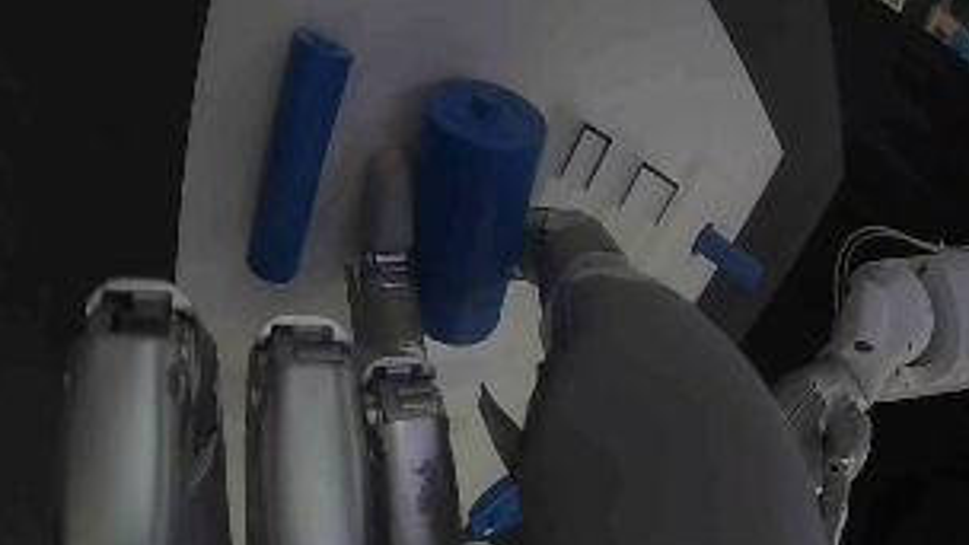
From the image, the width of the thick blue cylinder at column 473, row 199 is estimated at 30 mm.
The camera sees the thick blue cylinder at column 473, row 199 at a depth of 104 mm.
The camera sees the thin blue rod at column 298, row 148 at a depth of 88 mm.
